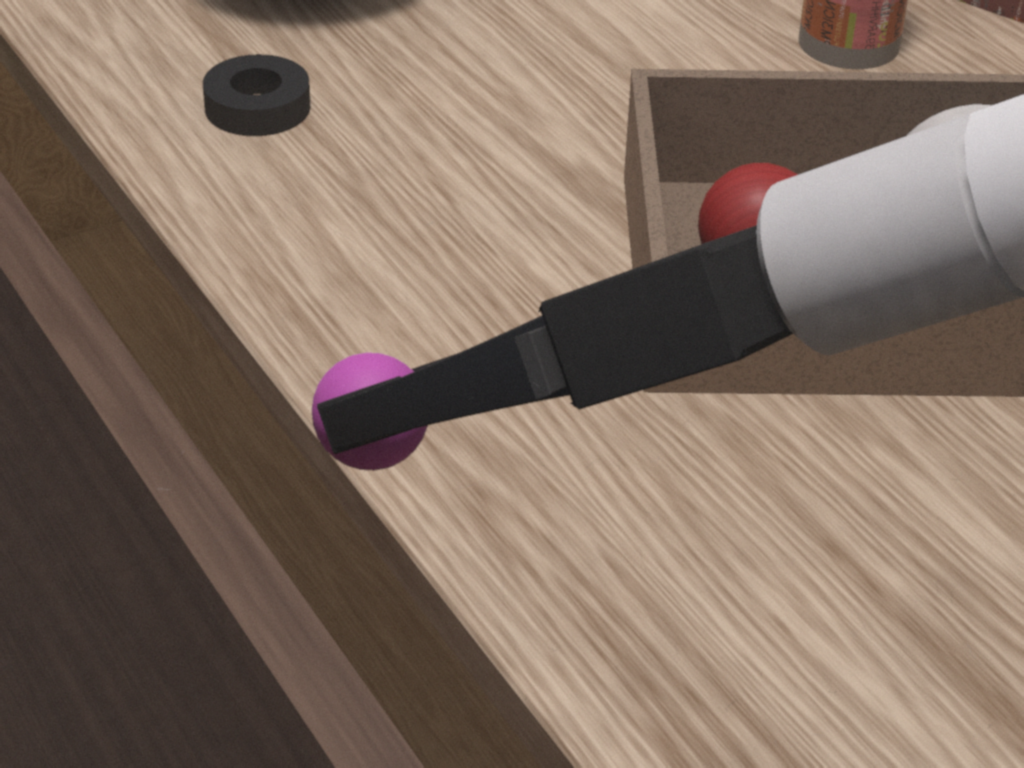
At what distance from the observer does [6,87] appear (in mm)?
2198

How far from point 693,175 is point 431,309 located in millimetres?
196

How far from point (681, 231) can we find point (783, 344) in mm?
150

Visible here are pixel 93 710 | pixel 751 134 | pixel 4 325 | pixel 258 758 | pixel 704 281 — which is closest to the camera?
pixel 704 281

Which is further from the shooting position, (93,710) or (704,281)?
(93,710)

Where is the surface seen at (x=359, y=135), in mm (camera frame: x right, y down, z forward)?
(-93, -152, 1250)

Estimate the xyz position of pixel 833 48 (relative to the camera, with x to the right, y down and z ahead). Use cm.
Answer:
(20.7, -21.6, 131.8)

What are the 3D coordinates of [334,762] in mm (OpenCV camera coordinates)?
(-46, 98, 530)

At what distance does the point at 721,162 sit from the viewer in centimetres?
120.4

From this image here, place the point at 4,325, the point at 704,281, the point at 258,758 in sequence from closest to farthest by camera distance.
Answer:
the point at 704,281 < the point at 258,758 < the point at 4,325

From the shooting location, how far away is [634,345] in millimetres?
575

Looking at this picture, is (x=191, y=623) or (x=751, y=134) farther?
(x=751, y=134)

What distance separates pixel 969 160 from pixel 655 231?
50.6cm

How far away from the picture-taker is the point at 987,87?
3.849ft

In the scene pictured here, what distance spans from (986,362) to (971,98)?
197 mm

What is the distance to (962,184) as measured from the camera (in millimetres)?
546

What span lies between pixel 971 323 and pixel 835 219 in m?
0.494

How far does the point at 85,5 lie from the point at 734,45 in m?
0.432

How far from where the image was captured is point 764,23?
1367 mm

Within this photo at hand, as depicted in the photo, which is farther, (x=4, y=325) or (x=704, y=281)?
(x=4, y=325)

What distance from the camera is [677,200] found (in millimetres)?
1198

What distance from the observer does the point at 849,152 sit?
120.0cm

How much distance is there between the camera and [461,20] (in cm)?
136.1
